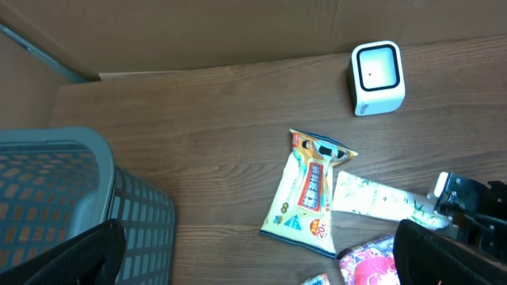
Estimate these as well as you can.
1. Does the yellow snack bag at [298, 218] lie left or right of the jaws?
The yellow snack bag at [298, 218]? right.
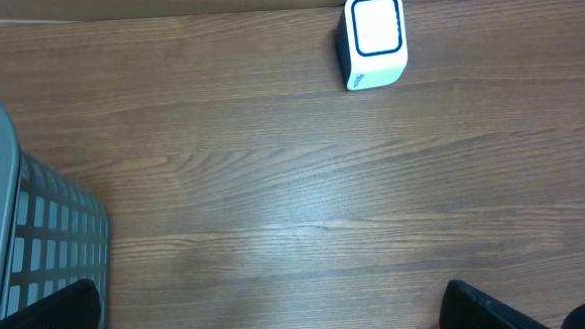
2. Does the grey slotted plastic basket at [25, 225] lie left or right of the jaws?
The grey slotted plastic basket at [25, 225]? left.
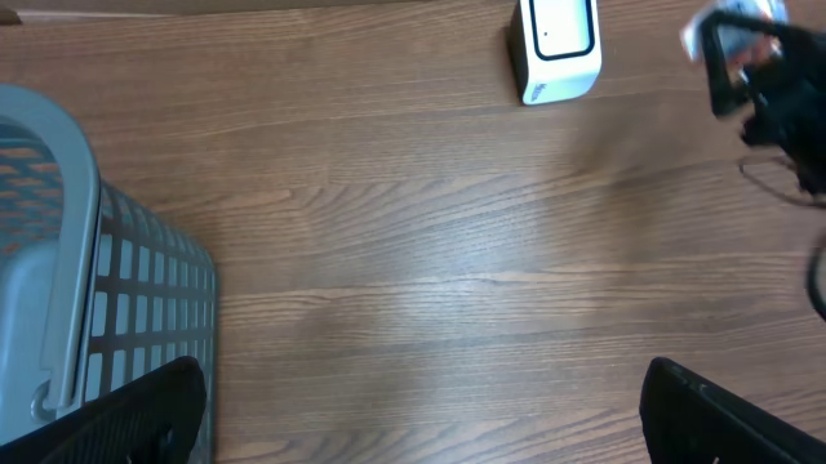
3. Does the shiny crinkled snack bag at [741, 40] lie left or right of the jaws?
The shiny crinkled snack bag at [741, 40]? right.
